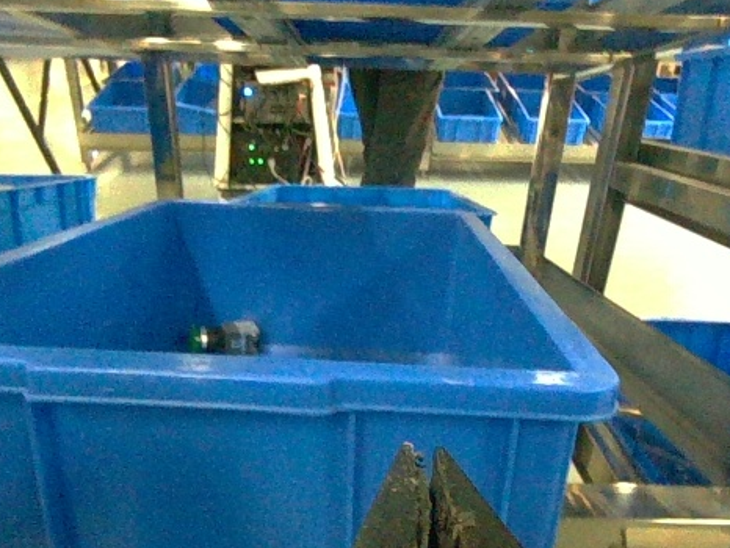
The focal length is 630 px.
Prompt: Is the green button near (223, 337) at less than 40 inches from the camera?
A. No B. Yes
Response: B.

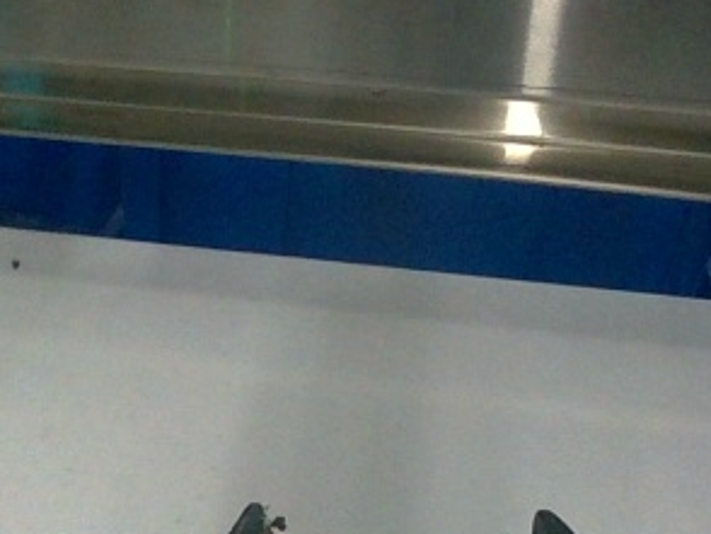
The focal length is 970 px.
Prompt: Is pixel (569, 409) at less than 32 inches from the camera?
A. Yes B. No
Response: A.

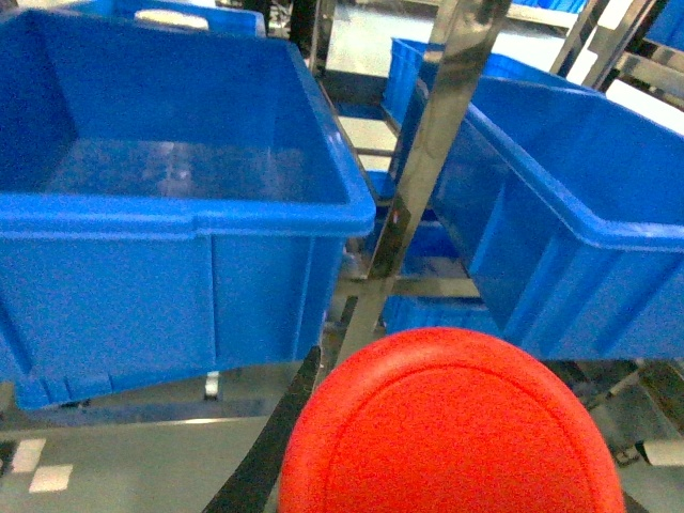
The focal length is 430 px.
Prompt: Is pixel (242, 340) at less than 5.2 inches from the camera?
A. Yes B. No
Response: B.

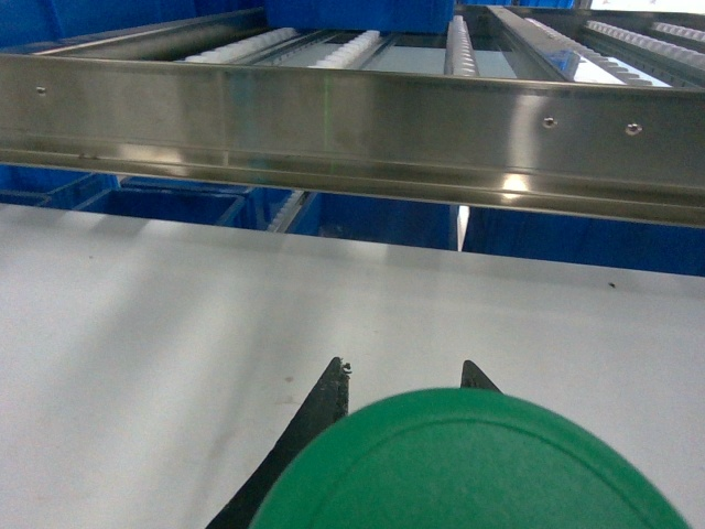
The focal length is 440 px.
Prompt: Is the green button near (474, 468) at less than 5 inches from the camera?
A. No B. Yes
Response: B.

